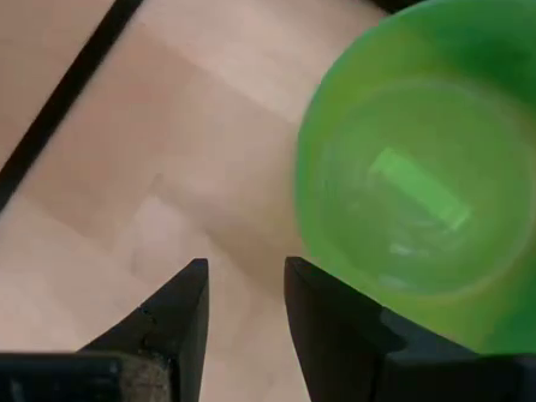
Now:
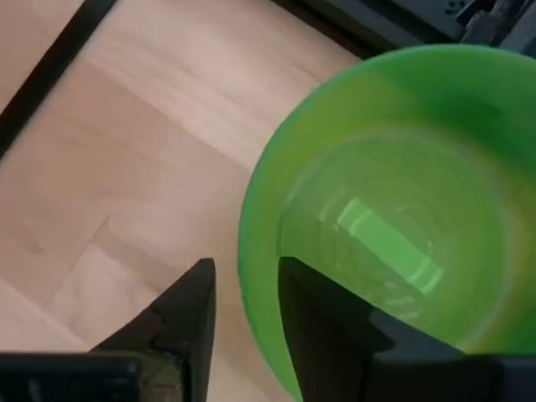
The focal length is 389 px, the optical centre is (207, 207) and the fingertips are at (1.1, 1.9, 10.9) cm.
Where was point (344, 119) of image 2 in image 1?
[379, 66]
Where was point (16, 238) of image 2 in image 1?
[79, 192]
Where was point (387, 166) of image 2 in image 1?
[418, 111]
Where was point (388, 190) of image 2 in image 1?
[420, 133]
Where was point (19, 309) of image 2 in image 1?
[85, 256]
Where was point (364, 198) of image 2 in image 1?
[396, 147]
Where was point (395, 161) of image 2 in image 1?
[426, 106]
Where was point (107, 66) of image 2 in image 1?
[156, 29]
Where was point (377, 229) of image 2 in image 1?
[411, 170]
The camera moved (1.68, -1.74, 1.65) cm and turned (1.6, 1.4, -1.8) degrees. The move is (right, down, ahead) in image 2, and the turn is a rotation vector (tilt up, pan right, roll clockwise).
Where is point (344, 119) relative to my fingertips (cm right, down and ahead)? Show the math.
In image 1: (379, 66)
Lens distortion: small
Without the rotation = (379, 66) rotated by (-1.6, -1.4, 1.8) degrees = (370, 85)
Shift in y = 85 - 119 = -34 px
Pixels from centre = 85 - 207 = -122 px
Depth = (focal length · move down - pixels from centre · move ahead) / shift = (389 · (-1.74) - (-122) · 1.65) / (-34) = (-676.86 - (-201.3)) / (-34) = -475.56 / (-34) = 14.0 cm
Right of the camera = (x - centre x) · depth / focal length = (344 - 207) · 14.0 / 389 = 4.9 cm
Down from the camera = (y - centre y) · depth / focal length = (119 - 207) · 14.0 / 389 = -3.2 cm
From the fingertips = (right, down, depth) - fingertips = (4.9, -3.2, 14.0) - (1.1, 1.9, 10.9) = (3.8, -5.1, 3.1) cm
Between the fingers? no
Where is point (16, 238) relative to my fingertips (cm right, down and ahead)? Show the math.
In image 1: (79, 192)
Lens distortion: small
Without the rotation = (79, 192) rotated by (-1.6, -1.4, 1.8) degrees = (69, 199)
Shift in x = 69 - 16 = 53 px
Pixels from centre = 69 - 207 = -138 px
Depth = (focal length · move right - pixels from centre · move ahead) / shift = (389 · 1.68 - (-138) · 1.65) / 53 = (653.52 - (-227.7)) / 53 = 881.22 / 53 = 16.6 cm
Right of the camera = (x - centre x) · depth / focal length = (16 - 207) · 16.6 / 389 = -8.2 cm
Down from the camera = (y - centre y) · depth / focal length = (238 - 207) · 16.6 / 389 = 1.3 cm
From the fingertips = (right, down, depth) - fingertips = (-8.2, 1.3, 16.6) - (1.1, 1.9, 10.9) = (-9.3, -0.6, 5.7) cm
Between the fingers? no
